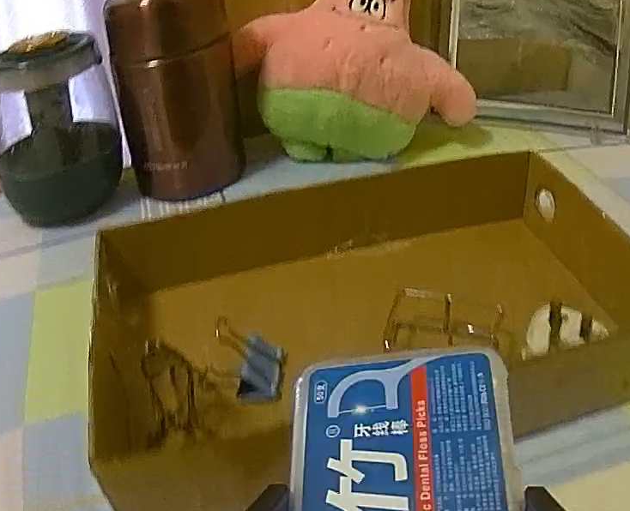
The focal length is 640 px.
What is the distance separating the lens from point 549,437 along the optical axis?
12.98 inches

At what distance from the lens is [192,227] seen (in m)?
0.450

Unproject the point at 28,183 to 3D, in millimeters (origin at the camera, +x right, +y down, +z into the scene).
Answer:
(-255, -69, 530)

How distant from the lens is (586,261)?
0.430 metres

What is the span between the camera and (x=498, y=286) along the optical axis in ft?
1.461

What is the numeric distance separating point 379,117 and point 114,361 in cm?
32.9

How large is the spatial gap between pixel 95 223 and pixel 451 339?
0.342 m

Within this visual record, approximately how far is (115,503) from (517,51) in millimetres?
586

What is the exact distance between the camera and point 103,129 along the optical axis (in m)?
0.576

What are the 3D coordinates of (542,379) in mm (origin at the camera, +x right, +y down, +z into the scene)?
(113, 61, 304)

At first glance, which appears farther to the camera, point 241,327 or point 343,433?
point 241,327

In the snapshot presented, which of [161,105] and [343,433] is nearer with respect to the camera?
[343,433]

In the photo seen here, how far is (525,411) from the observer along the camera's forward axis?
0.316m

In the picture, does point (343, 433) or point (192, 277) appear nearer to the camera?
point (343, 433)

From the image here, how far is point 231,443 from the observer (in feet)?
0.888

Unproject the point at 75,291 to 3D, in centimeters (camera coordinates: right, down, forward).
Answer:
(-18.9, 2.3, 48.2)

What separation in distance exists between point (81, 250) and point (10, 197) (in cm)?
9.5

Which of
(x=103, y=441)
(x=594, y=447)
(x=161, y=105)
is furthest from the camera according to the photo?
(x=161, y=105)

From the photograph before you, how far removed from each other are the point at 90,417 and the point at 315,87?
37.1 cm

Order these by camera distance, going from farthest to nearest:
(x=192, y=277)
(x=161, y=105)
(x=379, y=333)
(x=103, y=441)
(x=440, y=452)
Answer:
(x=161, y=105) → (x=192, y=277) → (x=379, y=333) → (x=103, y=441) → (x=440, y=452)

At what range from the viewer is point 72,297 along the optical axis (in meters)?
0.474

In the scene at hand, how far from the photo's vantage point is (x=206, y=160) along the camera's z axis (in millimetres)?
577

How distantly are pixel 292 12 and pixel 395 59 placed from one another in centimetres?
13.9
